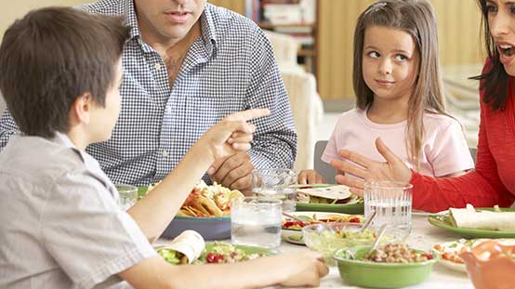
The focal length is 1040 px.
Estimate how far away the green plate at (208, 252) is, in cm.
173.1
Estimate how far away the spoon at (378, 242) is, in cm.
167.5
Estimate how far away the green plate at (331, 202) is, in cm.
211.9
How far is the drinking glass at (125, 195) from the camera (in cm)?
190.3
